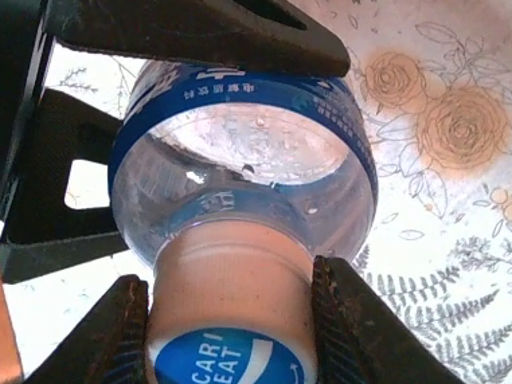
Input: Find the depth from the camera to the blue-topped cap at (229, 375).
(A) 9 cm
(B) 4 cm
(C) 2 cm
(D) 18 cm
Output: A
